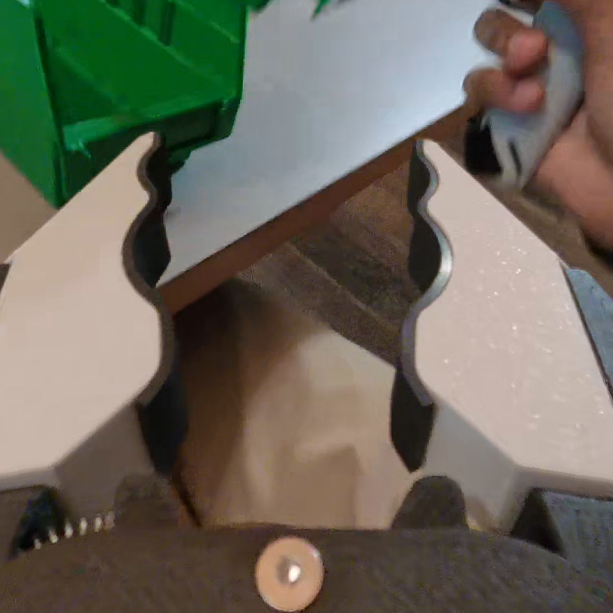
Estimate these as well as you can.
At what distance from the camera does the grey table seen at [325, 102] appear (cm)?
38.5cm
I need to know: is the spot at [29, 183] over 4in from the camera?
Yes
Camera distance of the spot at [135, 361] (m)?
0.077m
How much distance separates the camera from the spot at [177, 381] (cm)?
8.2cm
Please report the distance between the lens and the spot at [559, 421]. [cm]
7.2cm
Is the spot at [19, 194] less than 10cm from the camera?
No
